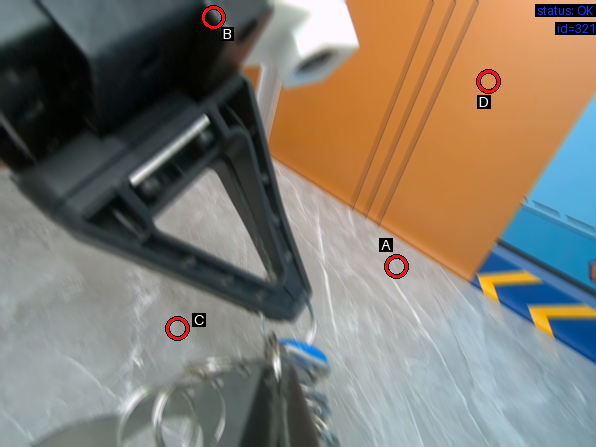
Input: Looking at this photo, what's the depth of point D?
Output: 20.3 inches
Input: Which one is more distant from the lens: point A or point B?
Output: point A
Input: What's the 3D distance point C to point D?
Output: 23.2 inches
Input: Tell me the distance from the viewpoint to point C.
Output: 11.8 inches
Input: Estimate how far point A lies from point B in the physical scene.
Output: 20.3 inches
